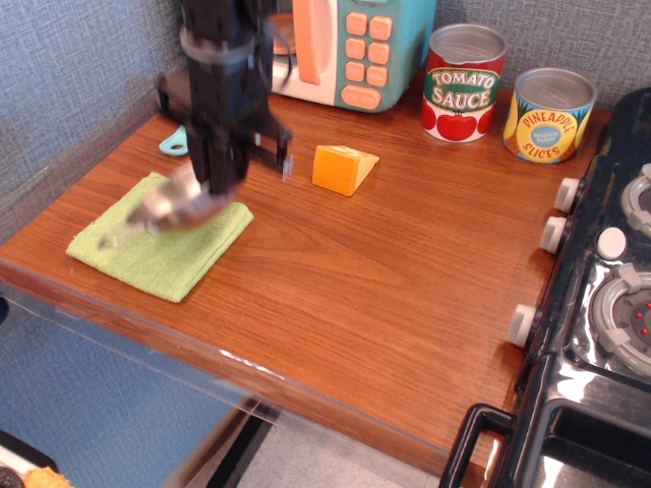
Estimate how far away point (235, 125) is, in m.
0.360
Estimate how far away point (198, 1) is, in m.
0.314
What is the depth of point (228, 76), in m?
0.339
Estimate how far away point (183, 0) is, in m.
0.318
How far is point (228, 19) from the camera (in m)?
0.315
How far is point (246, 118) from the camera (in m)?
0.364
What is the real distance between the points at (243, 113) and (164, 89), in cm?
6.1
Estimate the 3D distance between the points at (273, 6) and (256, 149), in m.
0.082
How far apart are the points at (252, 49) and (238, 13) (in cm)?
2.3
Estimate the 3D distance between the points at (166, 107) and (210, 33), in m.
0.085
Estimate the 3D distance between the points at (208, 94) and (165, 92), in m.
0.051
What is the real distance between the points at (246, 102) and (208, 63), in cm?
3.7
